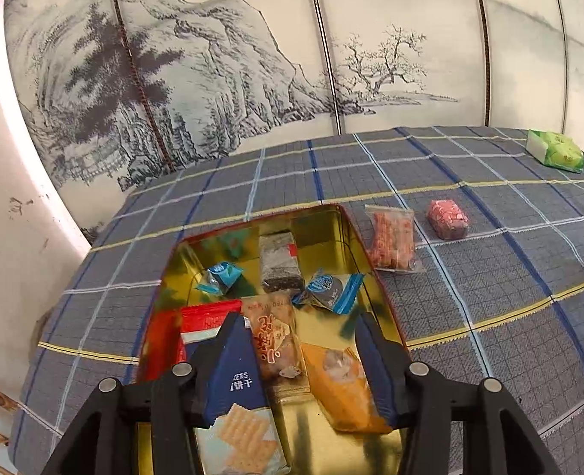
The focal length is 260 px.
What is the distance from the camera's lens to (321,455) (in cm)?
12.7

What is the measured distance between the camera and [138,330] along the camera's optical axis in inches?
9.44

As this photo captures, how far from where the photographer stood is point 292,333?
189 mm

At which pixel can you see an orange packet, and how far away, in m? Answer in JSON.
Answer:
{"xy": [344, 388], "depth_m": 0.140}

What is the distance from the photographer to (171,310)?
0.215 meters

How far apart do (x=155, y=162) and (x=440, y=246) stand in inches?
29.63

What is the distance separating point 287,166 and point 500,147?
18.62 inches

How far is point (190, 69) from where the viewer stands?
1.791 ft

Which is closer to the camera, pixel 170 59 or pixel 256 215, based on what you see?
pixel 256 215

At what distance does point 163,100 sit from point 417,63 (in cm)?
69.3

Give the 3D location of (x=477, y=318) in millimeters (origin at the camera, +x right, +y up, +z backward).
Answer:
(156, -66, -175)

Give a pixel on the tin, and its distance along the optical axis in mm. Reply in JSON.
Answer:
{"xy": [357, 238], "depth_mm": 215}

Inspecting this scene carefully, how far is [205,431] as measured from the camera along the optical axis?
0.430 feet

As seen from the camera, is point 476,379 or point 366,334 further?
point 476,379

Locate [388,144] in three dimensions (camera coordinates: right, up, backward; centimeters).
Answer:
(19.2, 19.1, -48.7)

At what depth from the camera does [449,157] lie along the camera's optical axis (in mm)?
405

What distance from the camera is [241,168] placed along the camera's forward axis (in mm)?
519

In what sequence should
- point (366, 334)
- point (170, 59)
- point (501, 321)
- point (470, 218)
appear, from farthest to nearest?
point (170, 59) > point (470, 218) > point (501, 321) > point (366, 334)

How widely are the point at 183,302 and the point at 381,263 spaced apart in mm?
192
